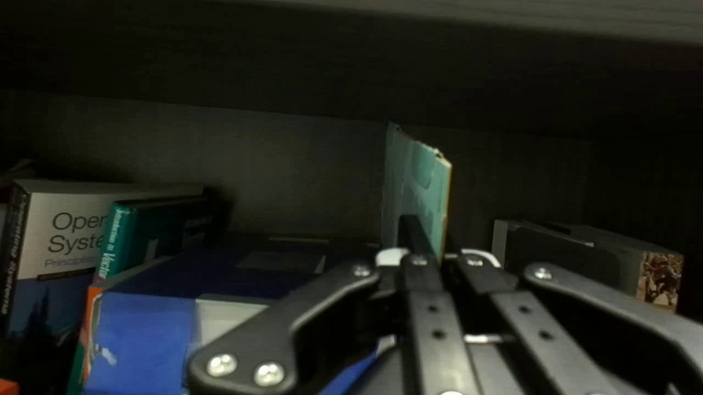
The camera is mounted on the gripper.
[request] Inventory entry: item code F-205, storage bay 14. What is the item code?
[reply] The item code is F-205.
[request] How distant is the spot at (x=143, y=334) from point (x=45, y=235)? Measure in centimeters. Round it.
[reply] 13
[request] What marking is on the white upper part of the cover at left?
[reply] Dark printed lettering
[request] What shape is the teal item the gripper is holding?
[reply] It is a thin, flat, upright panel.
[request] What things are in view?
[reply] Books, a gripper, a thin teal item, a dark box-like object and a shelf
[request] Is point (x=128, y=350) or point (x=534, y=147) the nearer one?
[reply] point (x=128, y=350)
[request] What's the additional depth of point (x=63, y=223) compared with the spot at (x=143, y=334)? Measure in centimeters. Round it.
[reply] 6
